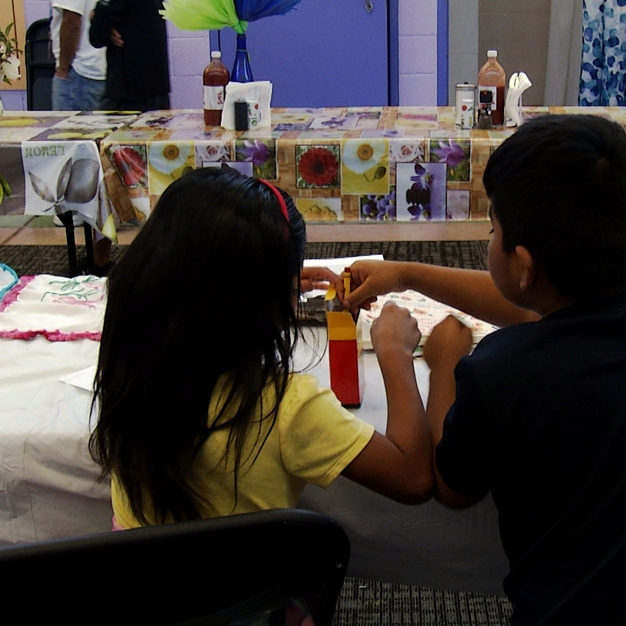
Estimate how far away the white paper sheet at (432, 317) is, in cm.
154.7
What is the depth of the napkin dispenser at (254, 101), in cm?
281.4
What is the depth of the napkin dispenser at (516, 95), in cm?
283.8
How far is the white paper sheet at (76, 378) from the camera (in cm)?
133.3
